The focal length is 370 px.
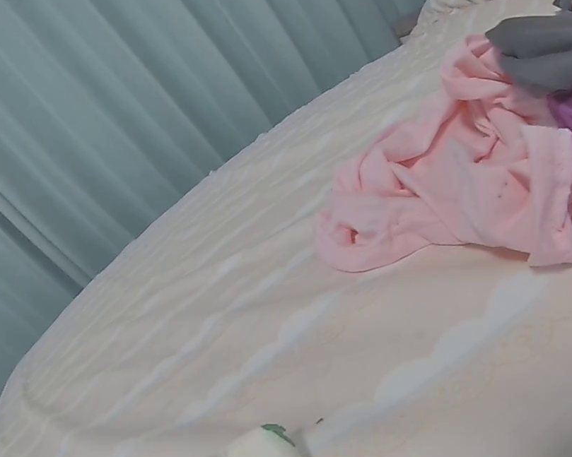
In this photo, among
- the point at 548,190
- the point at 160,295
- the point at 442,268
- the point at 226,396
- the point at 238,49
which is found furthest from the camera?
the point at 238,49

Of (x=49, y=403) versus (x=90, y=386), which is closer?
(x=90, y=386)

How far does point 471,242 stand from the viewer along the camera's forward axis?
0.517ft

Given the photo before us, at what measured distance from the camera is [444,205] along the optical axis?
0.18 meters

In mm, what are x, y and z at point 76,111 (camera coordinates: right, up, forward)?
(-659, 398, 1131)

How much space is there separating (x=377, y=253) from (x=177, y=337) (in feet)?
0.61

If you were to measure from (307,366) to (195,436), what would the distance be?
78mm

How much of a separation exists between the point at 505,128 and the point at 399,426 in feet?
0.57

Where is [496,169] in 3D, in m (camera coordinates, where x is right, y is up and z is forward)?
(0.086, 0.029, 0.142)

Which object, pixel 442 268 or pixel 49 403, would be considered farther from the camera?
pixel 49 403

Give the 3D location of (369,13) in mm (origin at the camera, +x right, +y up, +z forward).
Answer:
(267, 784, 1271)

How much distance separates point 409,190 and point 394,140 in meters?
0.07

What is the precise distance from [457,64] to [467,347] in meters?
0.19

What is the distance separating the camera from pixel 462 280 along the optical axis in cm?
14.9

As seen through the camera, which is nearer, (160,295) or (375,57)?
(160,295)

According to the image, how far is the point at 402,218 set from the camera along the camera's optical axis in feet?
0.65

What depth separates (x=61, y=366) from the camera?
51.9 centimetres

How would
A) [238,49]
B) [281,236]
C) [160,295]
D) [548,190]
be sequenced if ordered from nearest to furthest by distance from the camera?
[548,190]
[281,236]
[160,295]
[238,49]

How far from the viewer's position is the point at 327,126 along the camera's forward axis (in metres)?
0.56

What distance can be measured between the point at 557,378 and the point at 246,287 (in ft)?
0.74

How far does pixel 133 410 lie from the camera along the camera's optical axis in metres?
0.25

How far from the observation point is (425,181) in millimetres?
201

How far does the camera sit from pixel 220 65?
47.05 inches
